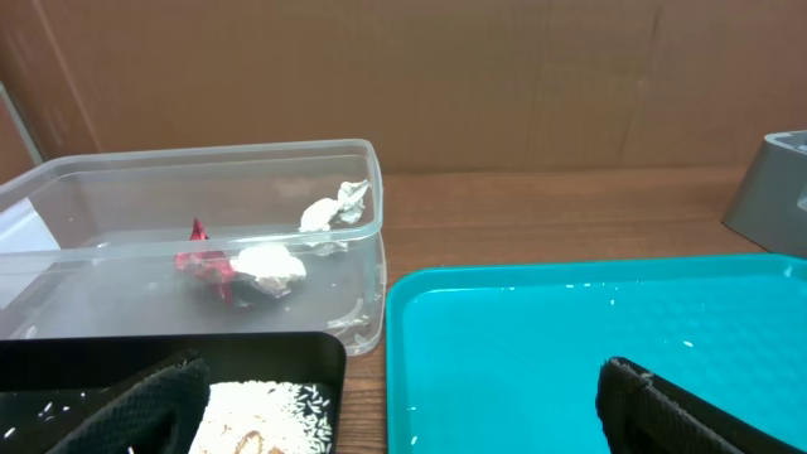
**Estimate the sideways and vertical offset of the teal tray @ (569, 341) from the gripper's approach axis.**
Right 12.9 cm, then down 14.7 cm

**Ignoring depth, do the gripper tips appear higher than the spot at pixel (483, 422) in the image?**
Yes

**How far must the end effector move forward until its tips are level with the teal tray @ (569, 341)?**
17.7 cm

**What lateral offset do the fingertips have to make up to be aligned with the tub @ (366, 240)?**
Left 2.5 cm

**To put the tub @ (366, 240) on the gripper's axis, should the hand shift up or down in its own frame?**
Down

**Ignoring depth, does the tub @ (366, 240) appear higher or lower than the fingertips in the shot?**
Higher

